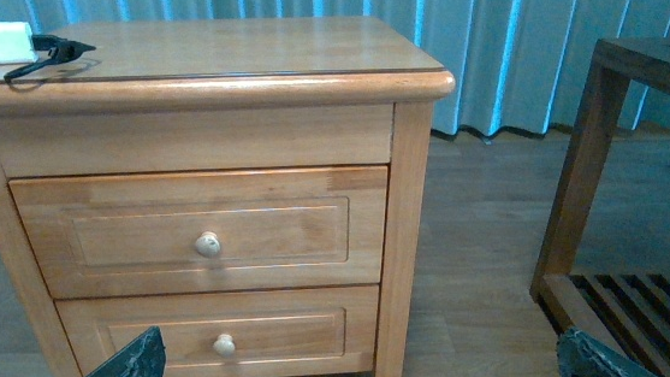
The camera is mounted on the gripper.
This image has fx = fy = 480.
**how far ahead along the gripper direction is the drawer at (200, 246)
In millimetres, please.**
339 mm

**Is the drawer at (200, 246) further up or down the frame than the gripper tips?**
up

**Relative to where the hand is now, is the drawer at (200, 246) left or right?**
left

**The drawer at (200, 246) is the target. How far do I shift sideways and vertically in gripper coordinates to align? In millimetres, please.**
125 mm to the left / 189 mm down

